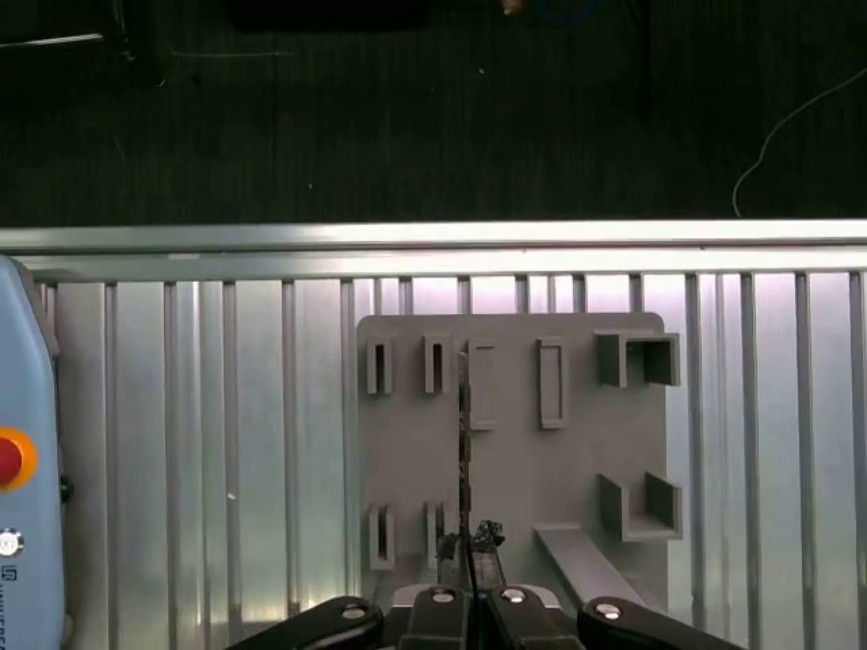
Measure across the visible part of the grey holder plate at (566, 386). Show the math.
Actual size: about 20.4 cm
Edge pixels: (362, 461), (664, 457)
Apparent size = sqrt((664 - 362)^2 + (461 - 457)^2) = 302 px
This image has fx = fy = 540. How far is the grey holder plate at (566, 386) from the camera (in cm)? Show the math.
Distance = focal length * actual size / apparent size = 540 * 20.4 / 302 = 36.5 cm
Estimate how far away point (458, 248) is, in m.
0.367
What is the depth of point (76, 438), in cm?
35.4
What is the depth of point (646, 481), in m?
0.359
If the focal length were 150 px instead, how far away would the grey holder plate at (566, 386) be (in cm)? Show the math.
Distance = focal length * actual size / apparent size = 150 * 20.4 / 302 = 10.1 cm
